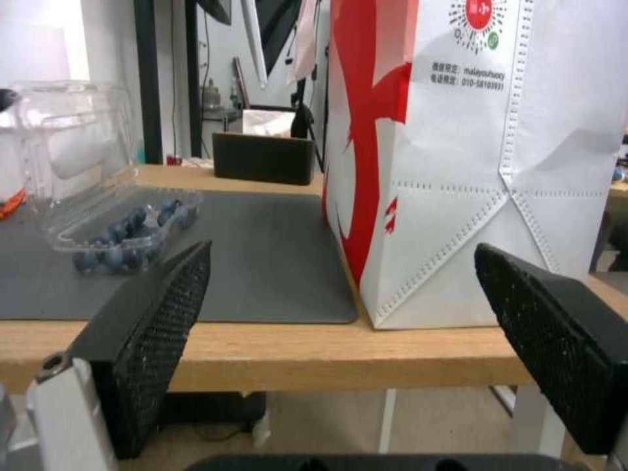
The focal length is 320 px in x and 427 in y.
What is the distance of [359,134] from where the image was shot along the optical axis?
0.907ft

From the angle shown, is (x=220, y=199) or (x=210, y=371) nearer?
(x=210, y=371)

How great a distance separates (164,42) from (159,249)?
0.945 metres

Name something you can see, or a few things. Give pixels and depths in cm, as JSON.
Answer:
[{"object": "bag", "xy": [471, 164], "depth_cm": 21.7}]

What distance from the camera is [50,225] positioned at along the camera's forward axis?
1.187ft

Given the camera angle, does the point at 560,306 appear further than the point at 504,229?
No

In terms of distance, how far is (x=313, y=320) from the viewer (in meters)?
0.266

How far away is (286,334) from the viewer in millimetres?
250

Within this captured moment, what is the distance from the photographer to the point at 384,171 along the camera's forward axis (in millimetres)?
224

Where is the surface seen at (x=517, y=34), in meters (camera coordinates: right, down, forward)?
(0.130, -0.098, 0.201)

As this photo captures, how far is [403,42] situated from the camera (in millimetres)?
196

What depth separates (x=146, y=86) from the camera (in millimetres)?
900

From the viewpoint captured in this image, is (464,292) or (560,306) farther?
(464,292)

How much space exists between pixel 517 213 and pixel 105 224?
46.8 cm

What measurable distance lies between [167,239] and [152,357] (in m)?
0.332

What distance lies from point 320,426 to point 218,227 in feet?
3.258

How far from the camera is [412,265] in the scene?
0.767 ft

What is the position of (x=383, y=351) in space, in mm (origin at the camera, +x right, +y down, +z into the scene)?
(51, 63, 233)
